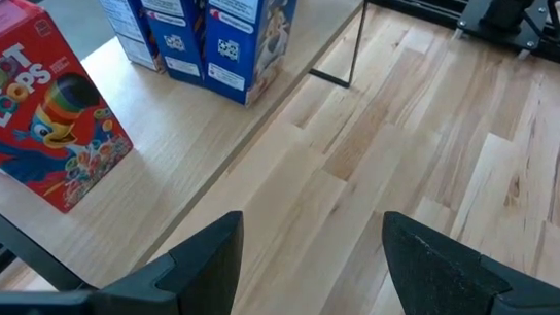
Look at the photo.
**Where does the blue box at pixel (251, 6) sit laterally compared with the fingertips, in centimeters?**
Left by 3.5 centimeters.

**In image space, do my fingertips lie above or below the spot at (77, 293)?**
Above.

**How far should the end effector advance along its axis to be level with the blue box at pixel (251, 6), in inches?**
5.9 inches.

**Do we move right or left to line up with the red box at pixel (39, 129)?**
Left.

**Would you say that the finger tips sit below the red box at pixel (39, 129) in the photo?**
Yes.

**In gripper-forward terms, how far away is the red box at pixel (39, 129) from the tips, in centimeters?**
9.6 centimeters.

